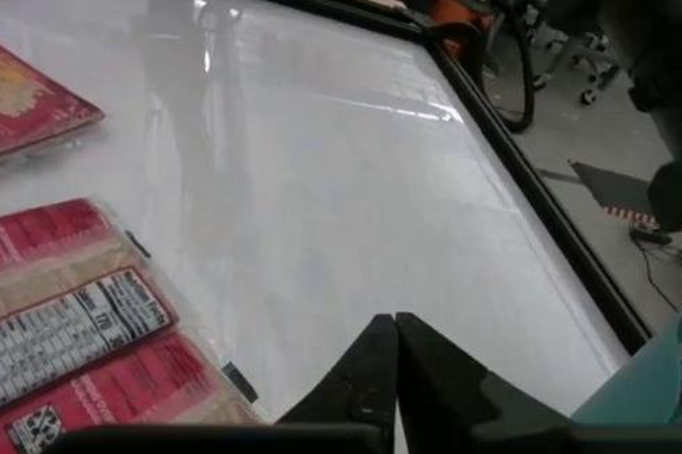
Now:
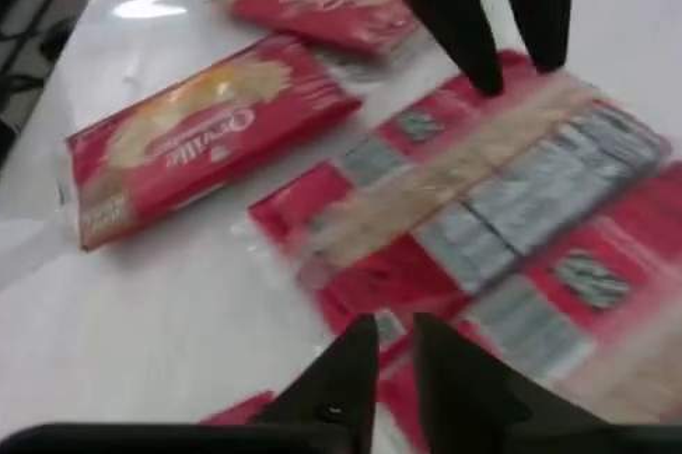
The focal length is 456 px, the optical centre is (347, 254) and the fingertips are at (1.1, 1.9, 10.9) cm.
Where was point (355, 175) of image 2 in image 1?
out of view
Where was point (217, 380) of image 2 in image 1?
out of view
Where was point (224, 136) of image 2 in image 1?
out of view
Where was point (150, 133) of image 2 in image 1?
out of view
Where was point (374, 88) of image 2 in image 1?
out of view
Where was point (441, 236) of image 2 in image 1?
out of view
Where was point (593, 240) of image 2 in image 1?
[65, 397]
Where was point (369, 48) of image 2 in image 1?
out of view
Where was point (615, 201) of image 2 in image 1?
[103, 361]
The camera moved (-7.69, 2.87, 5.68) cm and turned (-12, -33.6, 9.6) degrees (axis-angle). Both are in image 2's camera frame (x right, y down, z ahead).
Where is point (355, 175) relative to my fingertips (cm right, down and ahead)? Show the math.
Match in image 1: out of view, so can't triangulate
Depth ≈ 21.0 cm
Right of the camera = (x - centre x) × depth / focal length = (355 - 347) × 21.0 / 456 = 0.4 cm
Down from the camera = (y - centre y) × depth / focal length = (175 - 254) × 21.0 / 456 = -3.6 cm
Offset = (right, down, depth) - fingertips = (0.4, -3.6, 21.0) - (1.1, 1.9, 10.9) = (-0.7, -5.5, 10.1) cm
Between the fingers? no
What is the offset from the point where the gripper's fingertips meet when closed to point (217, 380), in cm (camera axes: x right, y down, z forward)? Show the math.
Match in image 1: out of view, so can't triangulate
Depth ≈ 18.6 cm
Right of the camera = (x - centre x) × depth / focal length = (217 - 347) × 18.6 / 456 = -5.3 cm
Down from the camera = (y - centre y) × depth / focal length = (380 - 254) × 18.6 / 456 = 5.1 cm
Offset = (right, down, depth) - fingertips = (-5.3, 5.1, 18.6) - (1.1, 1.9, 10.9) = (-6.4, 3.2, 7.7) cm
Between the fingers? no
